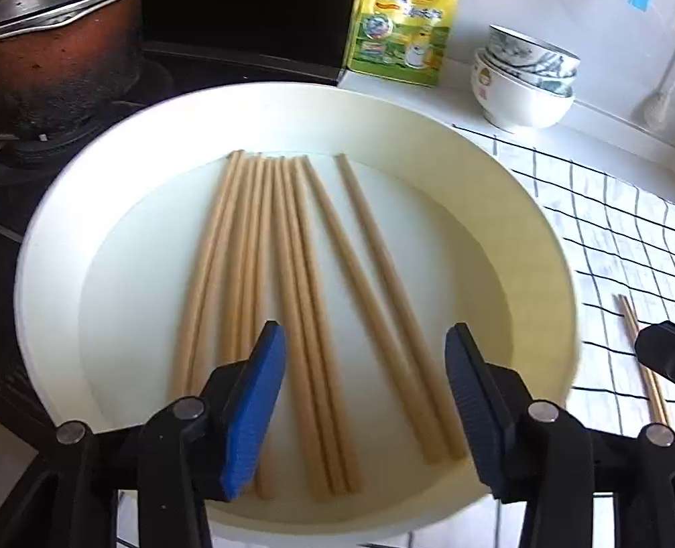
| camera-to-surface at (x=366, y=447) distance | 7 in |
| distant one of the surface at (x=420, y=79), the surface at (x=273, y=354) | the surface at (x=420, y=79) |
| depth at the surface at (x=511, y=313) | 10 in |
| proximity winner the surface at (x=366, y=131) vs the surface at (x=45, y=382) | the surface at (x=45, y=382) |
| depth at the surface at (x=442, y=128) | 11 in |
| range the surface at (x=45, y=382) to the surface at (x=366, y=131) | 11 in |
